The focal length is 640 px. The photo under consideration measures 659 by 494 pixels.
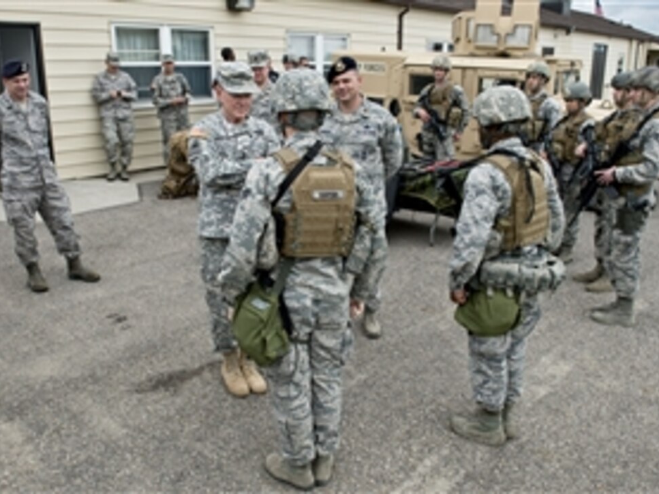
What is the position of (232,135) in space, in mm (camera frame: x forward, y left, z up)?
(3415, 517, 592)

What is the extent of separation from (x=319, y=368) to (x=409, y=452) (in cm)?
79

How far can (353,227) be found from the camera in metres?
2.73

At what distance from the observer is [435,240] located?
702cm

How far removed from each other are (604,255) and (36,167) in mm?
4717

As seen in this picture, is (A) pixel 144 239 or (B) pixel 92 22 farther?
(B) pixel 92 22

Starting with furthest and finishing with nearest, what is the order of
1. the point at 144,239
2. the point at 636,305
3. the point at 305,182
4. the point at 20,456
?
the point at 144,239
the point at 636,305
the point at 20,456
the point at 305,182

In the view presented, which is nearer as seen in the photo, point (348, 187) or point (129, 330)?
point (348, 187)

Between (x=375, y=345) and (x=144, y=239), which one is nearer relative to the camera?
(x=375, y=345)

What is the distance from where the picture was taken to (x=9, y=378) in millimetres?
3928

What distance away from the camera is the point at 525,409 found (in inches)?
145

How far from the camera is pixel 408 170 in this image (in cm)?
679

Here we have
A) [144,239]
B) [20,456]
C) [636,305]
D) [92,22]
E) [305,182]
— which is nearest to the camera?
[305,182]

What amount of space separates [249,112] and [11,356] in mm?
2302

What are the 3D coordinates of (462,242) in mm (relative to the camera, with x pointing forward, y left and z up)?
(2943, -606, 19)

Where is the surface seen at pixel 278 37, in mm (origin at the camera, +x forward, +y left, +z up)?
(11659, 925, 3784)

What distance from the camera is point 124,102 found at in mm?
9217

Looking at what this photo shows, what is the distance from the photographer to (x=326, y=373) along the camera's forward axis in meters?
2.86

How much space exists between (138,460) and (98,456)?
21 cm

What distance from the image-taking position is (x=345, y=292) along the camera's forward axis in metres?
2.79

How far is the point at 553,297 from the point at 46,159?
434 cm

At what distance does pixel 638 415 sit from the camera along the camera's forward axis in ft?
11.9

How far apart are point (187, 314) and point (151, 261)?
4.67 ft
